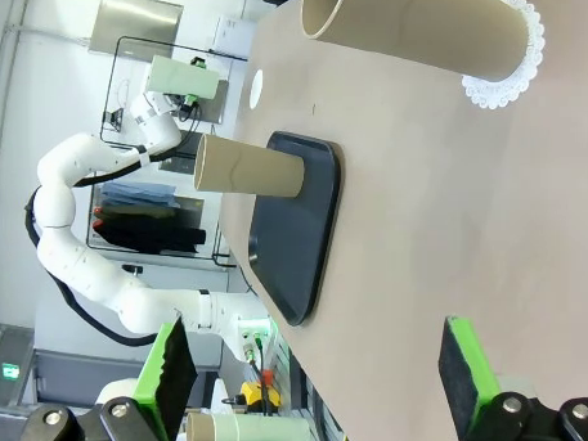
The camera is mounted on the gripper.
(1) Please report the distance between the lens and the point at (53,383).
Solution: Approx. 175.2 in
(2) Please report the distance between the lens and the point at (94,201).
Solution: Approx. 162.0 in
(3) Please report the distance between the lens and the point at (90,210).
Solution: Approx. 162.2 in
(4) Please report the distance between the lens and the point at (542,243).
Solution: Approx. 11.1 in
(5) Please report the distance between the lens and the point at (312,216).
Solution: Approx. 25.7 in
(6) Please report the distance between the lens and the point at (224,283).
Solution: Approx. 185.6 in
